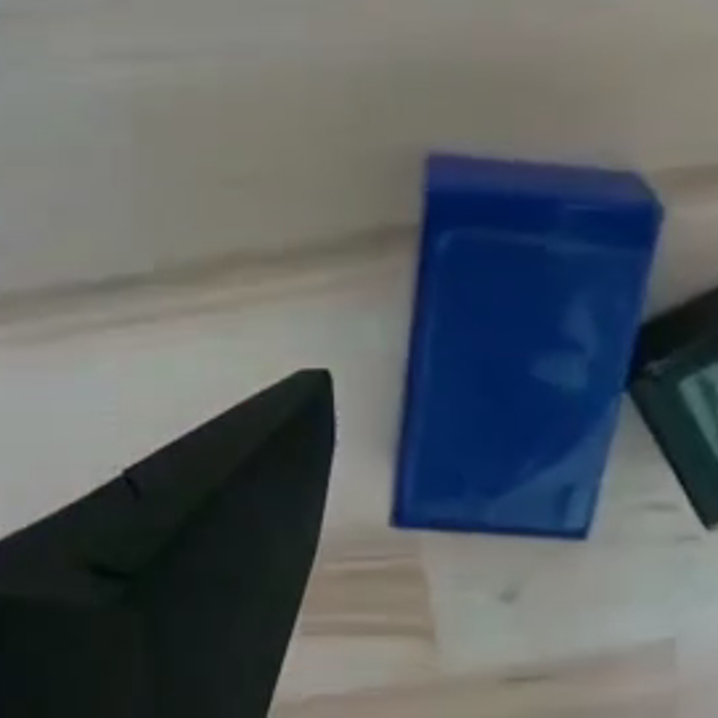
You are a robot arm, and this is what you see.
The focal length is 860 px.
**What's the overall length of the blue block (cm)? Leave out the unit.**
5.9

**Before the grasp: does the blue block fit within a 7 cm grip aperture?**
yes

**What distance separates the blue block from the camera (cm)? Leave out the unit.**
11.8

